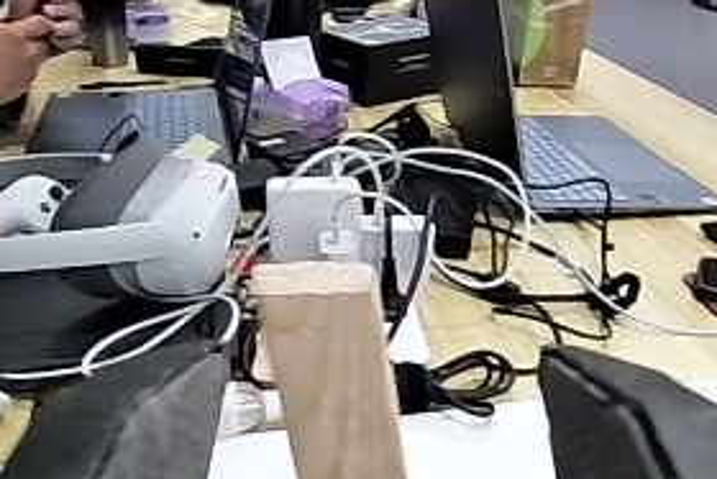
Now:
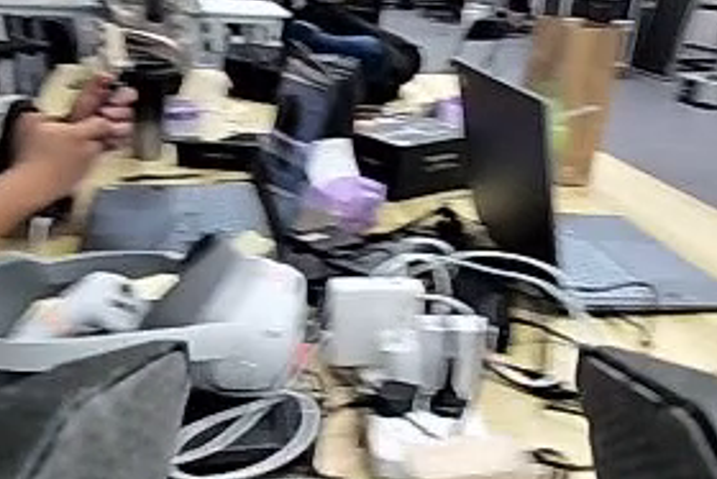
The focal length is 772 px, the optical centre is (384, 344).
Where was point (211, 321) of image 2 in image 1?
[132, 221]
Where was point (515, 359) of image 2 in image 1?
[469, 264]
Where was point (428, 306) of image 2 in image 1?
[367, 205]
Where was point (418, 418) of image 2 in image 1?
hidden
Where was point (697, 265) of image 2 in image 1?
[676, 165]
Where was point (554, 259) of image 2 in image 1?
[515, 159]
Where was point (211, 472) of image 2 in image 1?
hidden
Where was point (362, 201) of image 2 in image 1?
[325, 104]
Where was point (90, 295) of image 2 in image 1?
[19, 200]
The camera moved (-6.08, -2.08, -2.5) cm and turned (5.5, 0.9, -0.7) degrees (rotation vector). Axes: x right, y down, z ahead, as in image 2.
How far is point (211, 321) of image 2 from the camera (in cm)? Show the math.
Match in image 1: (132, 221)
Lens distortion: small
Without the rotation = (132, 221) rotated by (-5.5, -0.9, 0.7) degrees = (122, 293)
Parallax in x = 122 − 211 = -89 px
Pixels from centre = 122 − 384 = -262 px
Depth = (focal length × move right − pixels from centre × move ahead) / parallax = (772 × (-6.08) − (-262) × (-2.5)) / (-89) = (-4693.76 − 655) / (-89) = -5348.76 / (-89) = 60.1 cm
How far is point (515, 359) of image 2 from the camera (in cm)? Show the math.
Match in image 1: (469, 264)
Lens distortion: small
Without the rotation = (469, 264) rotated by (-5.5, -0.9, 0.7) degrees = (457, 339)
Parallax in x = 457 − 515 = -58 px
Pixels from centre = 457 − 384 = 73 px
Depth = (focal length × move right − pixels from centre × move ahead) / parallax = (772 × (-6.08) − 73 × (-2.5)) / (-58) = (-4693.76 − (-182.5)) / (-58) = -4511.26 / (-58) = 77.8 cm
